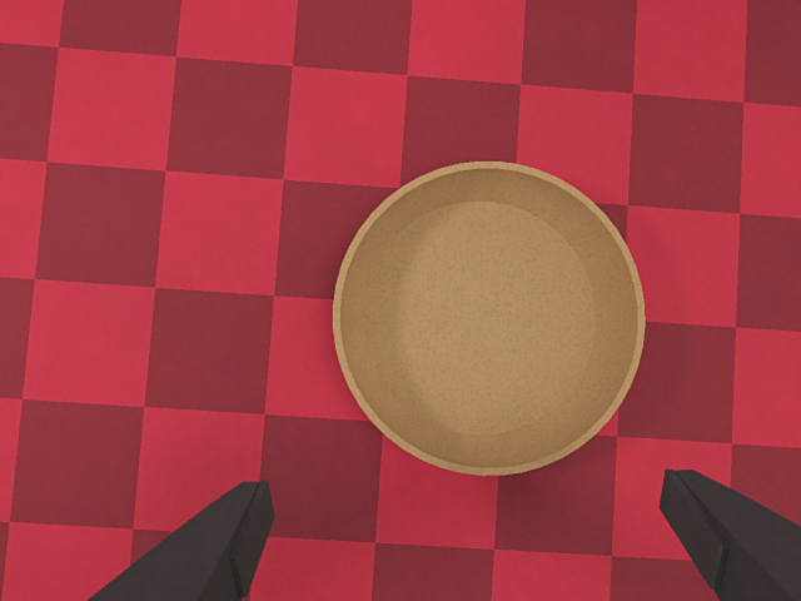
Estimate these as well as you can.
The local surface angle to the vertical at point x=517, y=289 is 90°.
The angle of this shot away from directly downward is 3°.
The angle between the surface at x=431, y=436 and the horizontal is 62°.
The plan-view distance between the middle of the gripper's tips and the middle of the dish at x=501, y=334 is 5.3 cm.
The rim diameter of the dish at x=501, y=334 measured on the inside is 11.4 cm.
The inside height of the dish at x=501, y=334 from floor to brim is 2.0 cm.
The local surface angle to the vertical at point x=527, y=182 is 15°.
